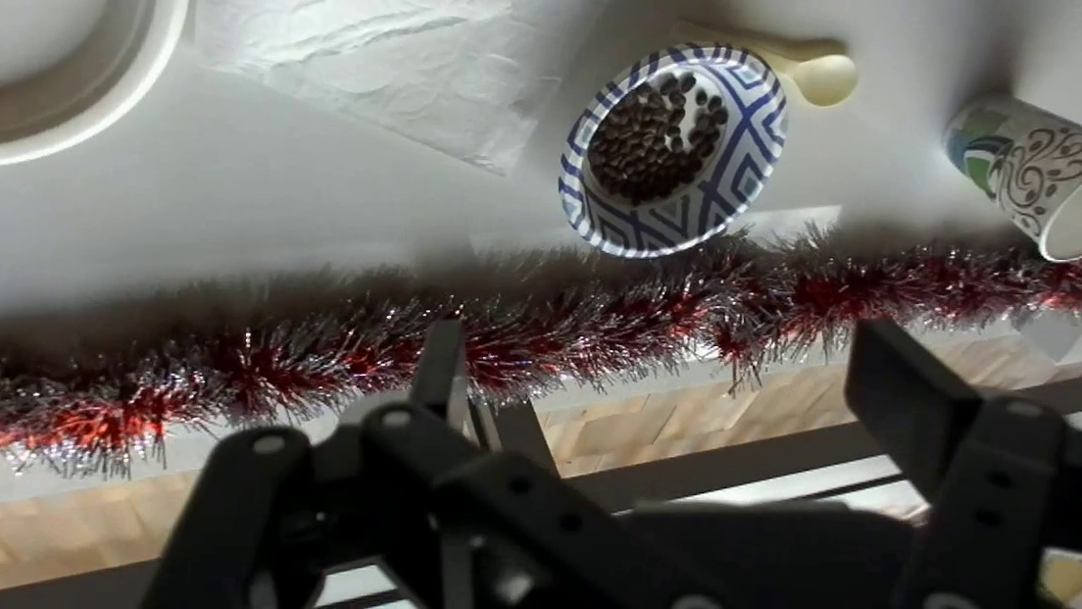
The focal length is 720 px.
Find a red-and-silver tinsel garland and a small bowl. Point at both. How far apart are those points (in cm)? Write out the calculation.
Red-and-silver tinsel garland: pixel (579, 316), depth ~ 52.3 cm
Small bowl: pixel (653, 229), depth ~ 48.0 cm
Difference across the image ~ 7.6 cm
Depth difference = 52.3 - 48.0 = 4.3 cm
Distance = sqrt(difference across the image**2 + depth difference**2) = sqrt(7.6**2 + 4.3**2) = 8.7 cm
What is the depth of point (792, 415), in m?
1.965
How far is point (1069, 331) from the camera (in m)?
0.723
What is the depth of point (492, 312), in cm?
51.3
